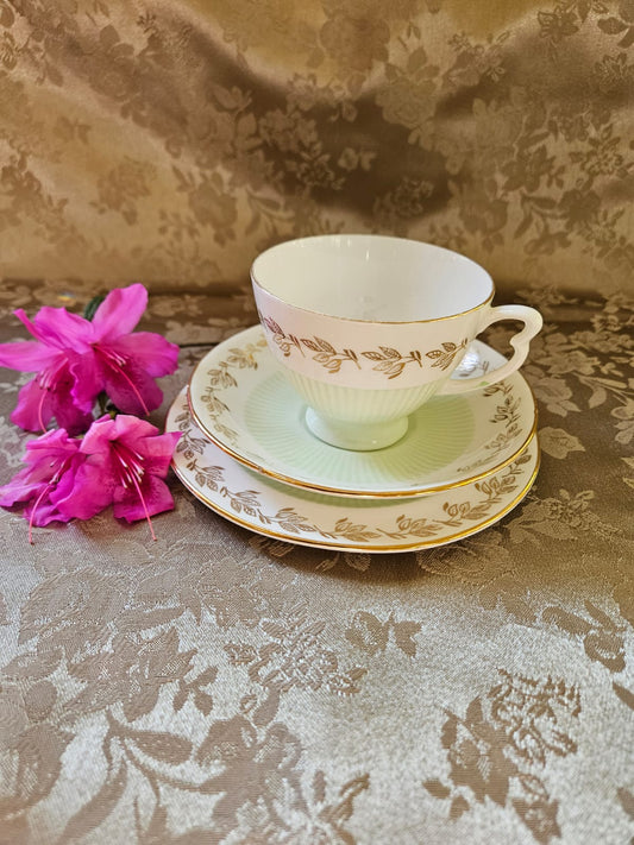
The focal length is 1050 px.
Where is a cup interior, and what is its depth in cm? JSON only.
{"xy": [372, 277], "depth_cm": 47.4}
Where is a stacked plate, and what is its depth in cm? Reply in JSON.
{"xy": [338, 483], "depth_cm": 39.0}
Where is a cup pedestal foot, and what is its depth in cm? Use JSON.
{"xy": [356, 432], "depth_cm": 42.5}
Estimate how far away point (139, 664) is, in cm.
34.9
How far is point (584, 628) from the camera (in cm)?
36.5
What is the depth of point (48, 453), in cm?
40.1
